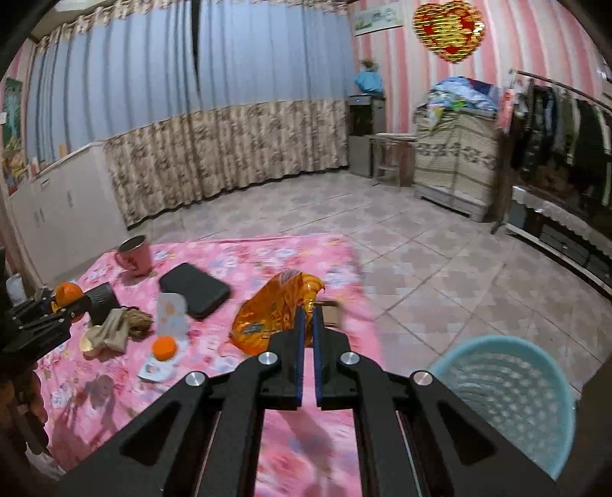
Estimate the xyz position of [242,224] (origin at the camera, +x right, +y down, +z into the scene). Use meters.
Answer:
(-0.477, -0.194, 1.707)

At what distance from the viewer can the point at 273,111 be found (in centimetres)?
222.9

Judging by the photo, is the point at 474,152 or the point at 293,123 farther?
the point at 293,123

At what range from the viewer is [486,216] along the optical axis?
1.600 meters

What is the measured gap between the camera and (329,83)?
2328mm

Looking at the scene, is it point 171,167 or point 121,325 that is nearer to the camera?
point 121,325

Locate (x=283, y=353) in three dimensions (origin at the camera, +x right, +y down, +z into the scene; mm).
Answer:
(-9, 39, 84)

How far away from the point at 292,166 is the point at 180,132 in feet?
4.431

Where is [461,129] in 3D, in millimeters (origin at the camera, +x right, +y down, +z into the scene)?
(1202, -941, 1357)

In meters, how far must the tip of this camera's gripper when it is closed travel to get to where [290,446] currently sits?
0.154

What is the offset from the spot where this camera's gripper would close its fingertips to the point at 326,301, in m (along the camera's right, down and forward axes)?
(0.027, 0.036, 0.205)

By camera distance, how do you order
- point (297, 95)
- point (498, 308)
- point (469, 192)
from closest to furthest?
1. point (498, 308)
2. point (469, 192)
3. point (297, 95)

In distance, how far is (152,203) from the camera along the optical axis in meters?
1.969

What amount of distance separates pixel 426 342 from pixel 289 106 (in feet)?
8.422

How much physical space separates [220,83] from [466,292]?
8.594ft

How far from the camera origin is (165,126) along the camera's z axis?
1.700 m

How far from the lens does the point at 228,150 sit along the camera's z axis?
7.199 ft

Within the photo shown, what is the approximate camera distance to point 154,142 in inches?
67.53

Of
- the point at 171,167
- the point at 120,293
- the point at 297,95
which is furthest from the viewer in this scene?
the point at 297,95

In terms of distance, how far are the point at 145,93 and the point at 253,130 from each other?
1.235 metres

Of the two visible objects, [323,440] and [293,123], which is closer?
[323,440]

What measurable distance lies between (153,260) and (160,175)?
1950 millimetres

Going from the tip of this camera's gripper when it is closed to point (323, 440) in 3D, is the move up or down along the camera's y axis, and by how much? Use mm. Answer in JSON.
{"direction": "down", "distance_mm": 143}

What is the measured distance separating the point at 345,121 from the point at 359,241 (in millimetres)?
2024

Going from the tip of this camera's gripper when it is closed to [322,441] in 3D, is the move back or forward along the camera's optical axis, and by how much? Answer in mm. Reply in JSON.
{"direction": "forward", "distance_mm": 39}

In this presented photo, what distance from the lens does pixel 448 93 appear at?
1316 millimetres

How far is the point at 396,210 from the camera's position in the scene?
178.4 cm
